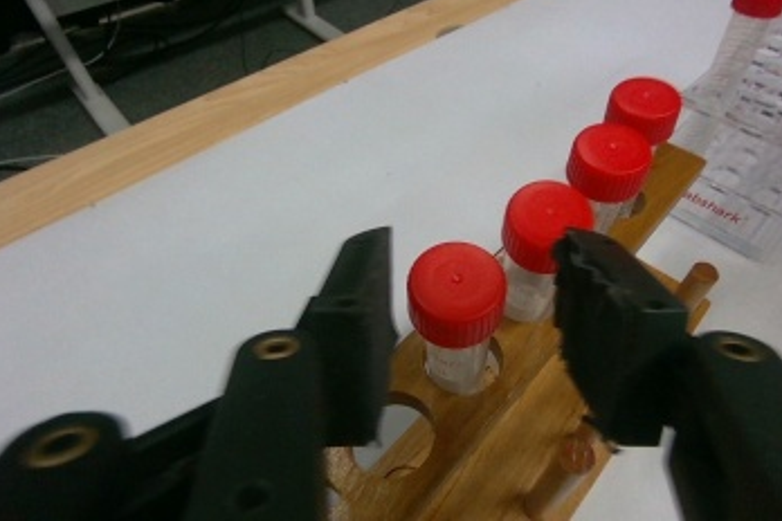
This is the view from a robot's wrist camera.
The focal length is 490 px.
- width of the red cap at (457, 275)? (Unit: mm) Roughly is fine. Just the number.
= 20
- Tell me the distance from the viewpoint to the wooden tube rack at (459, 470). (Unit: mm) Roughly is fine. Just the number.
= 126
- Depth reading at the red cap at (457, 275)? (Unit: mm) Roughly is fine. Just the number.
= 101
